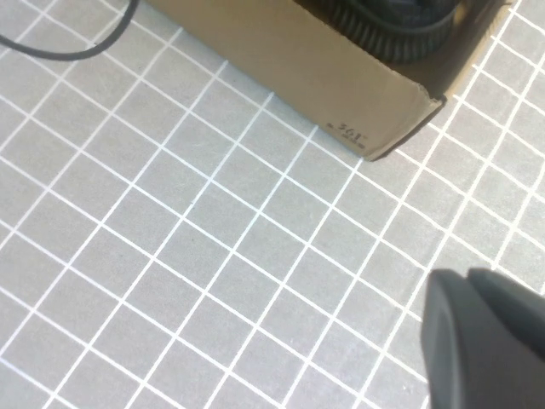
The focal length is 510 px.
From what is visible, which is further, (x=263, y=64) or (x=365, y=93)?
(x=263, y=64)

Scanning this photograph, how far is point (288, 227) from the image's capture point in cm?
41.9

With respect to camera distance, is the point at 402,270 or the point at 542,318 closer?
the point at 542,318

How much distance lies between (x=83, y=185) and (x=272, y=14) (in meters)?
0.19

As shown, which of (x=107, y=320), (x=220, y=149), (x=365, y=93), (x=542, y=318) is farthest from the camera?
(x=220, y=149)

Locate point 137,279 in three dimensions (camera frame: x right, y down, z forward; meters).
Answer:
(-0.097, 0.053, 0.390)

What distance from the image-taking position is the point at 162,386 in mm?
375

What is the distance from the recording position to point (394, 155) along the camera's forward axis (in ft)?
1.48

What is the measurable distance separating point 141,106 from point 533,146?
13.91 inches

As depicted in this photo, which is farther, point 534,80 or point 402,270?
point 534,80

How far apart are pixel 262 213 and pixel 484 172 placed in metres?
0.21

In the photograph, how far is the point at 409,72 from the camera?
1.552 ft

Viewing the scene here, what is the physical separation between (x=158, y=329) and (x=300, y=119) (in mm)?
209

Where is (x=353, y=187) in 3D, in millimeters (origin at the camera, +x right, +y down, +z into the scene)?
(76, -20, 437)

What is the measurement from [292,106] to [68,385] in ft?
0.91

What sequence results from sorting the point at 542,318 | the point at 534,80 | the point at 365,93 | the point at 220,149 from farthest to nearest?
the point at 534,80, the point at 220,149, the point at 365,93, the point at 542,318

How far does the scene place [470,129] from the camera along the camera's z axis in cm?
46.9

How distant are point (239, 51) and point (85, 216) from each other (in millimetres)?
178

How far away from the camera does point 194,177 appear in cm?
41.6

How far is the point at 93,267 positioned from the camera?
1.269 ft

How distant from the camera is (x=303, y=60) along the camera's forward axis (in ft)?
1.20

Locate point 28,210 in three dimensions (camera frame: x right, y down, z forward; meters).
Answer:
(-0.178, 0.000, 0.389)

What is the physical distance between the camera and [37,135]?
1.321 ft
